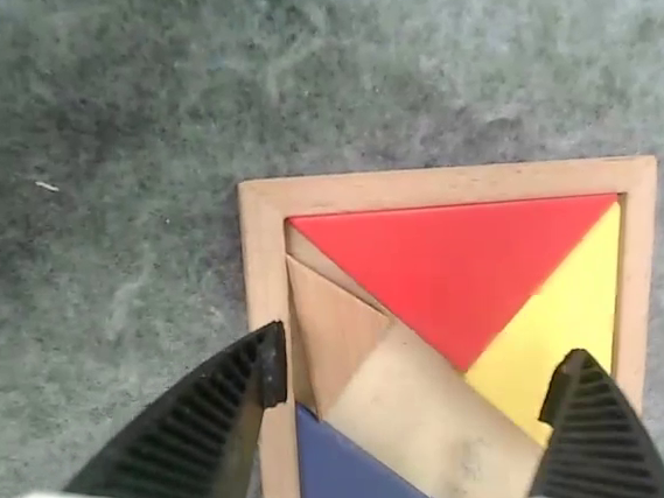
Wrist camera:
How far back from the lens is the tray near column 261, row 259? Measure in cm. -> 14.3 cm
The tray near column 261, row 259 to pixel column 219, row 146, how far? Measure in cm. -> 3.3 cm
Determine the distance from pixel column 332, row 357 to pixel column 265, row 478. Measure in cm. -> 4.1 cm
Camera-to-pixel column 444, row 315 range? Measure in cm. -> 16.0 cm
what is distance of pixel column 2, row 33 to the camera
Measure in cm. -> 12.7 cm
